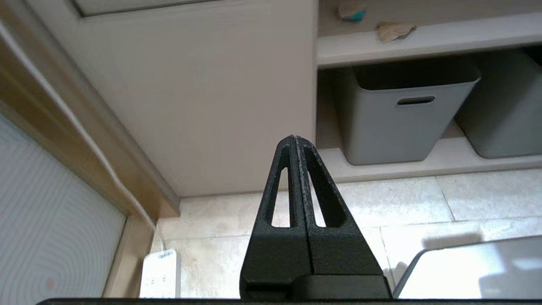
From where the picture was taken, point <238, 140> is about 62.8 cm away.
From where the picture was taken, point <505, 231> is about 68.8 cm away.
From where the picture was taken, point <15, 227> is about 41.5 cm away.
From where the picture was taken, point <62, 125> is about 49.1 cm away.
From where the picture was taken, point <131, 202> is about 68.0 cm away.
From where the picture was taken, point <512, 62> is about 61.5 cm away.
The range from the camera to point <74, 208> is 53.0 cm.
